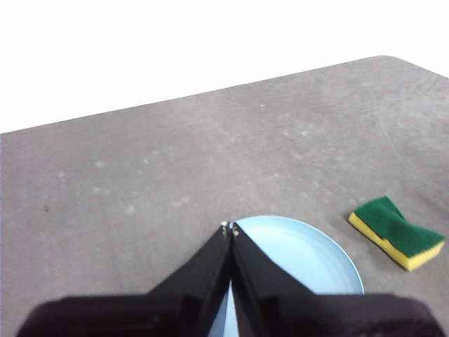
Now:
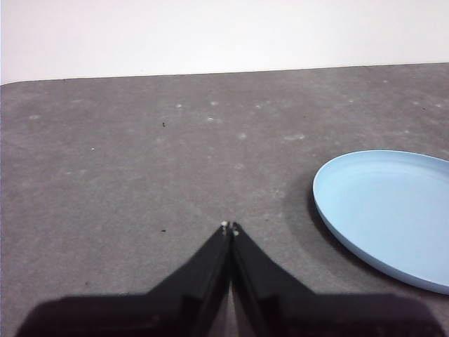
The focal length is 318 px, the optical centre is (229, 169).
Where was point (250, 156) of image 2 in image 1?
[139, 238]
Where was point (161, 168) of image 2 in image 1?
[49, 277]
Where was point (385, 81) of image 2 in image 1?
[262, 104]
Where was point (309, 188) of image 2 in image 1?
hidden
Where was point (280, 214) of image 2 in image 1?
hidden
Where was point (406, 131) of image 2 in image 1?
[275, 174]
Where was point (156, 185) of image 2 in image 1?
hidden
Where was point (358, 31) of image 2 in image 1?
[234, 56]
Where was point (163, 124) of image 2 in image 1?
[47, 208]
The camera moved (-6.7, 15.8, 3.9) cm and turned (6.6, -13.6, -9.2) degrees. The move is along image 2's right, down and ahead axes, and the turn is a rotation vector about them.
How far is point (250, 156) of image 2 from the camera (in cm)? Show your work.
In image 1: (139, 238)
Lens distortion: small
Without the rotation = (139, 238) rotated by (-6.6, 13.6, 9.2) degrees = (203, 264)
Shift in y = 264 - 156 = 108 px
Pixels from centre = 264 - 169 = 95 px
Depth = (focal length · move down - pixels from centre · move ahead) / shift = (318 · 15.8 - 95 · 3.9) / 108 = (5024.4 - 370.5) / 108 = 4653.9 / 108 = 43.1 cm
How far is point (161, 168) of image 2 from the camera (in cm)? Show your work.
In image 1: (49, 277)
Lens distortion: small
Without the rotation = (49, 277) rotated by (-6.6, 13.6, 9.2) degrees = (117, 283)
Shift in y = 283 - 168 = 115 px
Pixels from centre = 283 - 169 = 114 px
Depth = (focal length · move down - pixels from centre · move ahead) / shift = (318 · 15.8 - 114 · 3.9) / 115 = (5024.4 - 444.6) / 115 = 4579.8 / 115 = 39.8 cm
